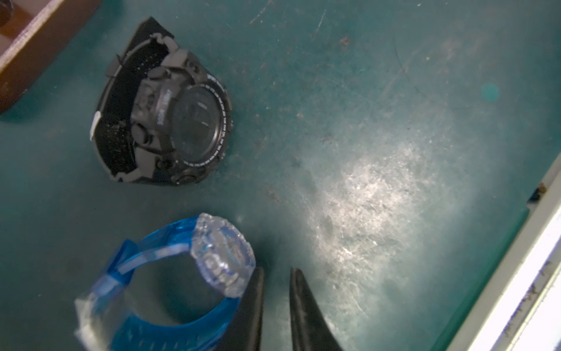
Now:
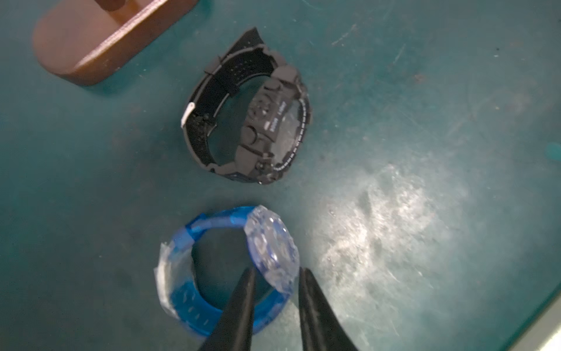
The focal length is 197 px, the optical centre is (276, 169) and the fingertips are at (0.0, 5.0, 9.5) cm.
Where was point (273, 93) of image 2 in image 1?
[158, 83]
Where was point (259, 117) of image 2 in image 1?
[144, 111]
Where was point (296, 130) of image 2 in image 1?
[218, 120]
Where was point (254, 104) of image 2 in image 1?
[138, 99]
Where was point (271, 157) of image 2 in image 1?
[172, 153]
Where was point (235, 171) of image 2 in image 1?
[140, 176]
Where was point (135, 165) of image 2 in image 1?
[61, 192]
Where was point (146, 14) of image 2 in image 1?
[38, 24]
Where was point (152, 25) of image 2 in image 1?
[50, 36]
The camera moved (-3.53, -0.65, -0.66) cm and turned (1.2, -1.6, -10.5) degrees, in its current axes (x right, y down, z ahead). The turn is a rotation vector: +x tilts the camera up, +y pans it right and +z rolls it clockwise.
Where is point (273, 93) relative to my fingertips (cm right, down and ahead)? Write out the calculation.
In image 1: (158, 83)
Lens distortion: small
Without the rotation = (158, 83) rotated by (-1.2, 1.6, 10.5) degrees = (183, 70)
Parallax in x = 183 - 273 = -90 px
Pixels from centre = 183 - 276 = -93 px
Depth = (focal length × move right - pixels from centre × move ahead) / parallax = (197 × (-3.53) - (-93) × (-0.66)) / (-90) = (-695.41 - 61.38) / (-90) = -756.79 / (-90) = 8.4 cm
Right of the camera ≈ -0.1 cm
Down from the camera ≈ -3.0 cm
Offset = (right, down, depth) - fingertips = (-0.1, -3.0, 8.4) - (0.0, 5.0, 9.5) = (-0.1, -8.0, -1.1) cm
Would closing now pinch that exact spot? no
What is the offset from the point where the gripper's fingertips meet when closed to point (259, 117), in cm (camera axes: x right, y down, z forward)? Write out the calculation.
In image 1: (144, 111)
Lens distortion: small
Without the rotation = (144, 111) rotated by (-1.2, 1.6, 10.5) degrees = (165, 94)
Parallax in x = 165 - 259 = -94 px
Pixels from centre = 165 - 276 = -111 px
Depth = (focal length × move right - pixels from centre × move ahead) / parallax = (197 × (-3.53) - (-111) × (-0.66)) / (-94) = (-695.41 - 73.26) / (-94) = -768.67 / (-94) = 8.2 cm
Right of the camera ≈ -0.7 cm
Down from the camera ≈ -2.0 cm
Offset = (right, down, depth) - fingertips = (-0.7, -2.0, 8.2) - (0.0, 5.0, 9.5) = (-0.7, -7.0, -1.3) cm
Would closing now pinch that exact spot? no
